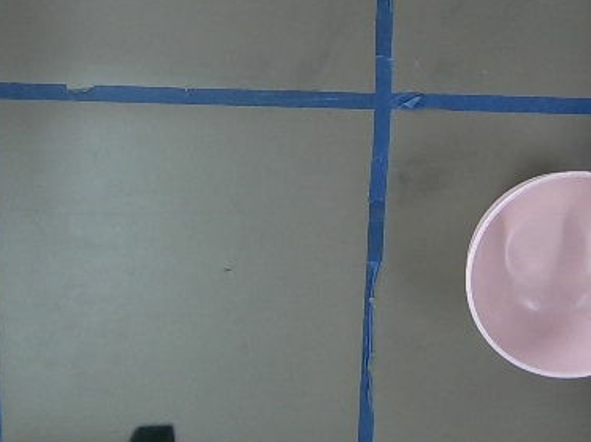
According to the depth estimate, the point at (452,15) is 0.42m from the camera.
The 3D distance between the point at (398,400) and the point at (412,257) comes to 0.10m.
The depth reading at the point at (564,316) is 0.45m.
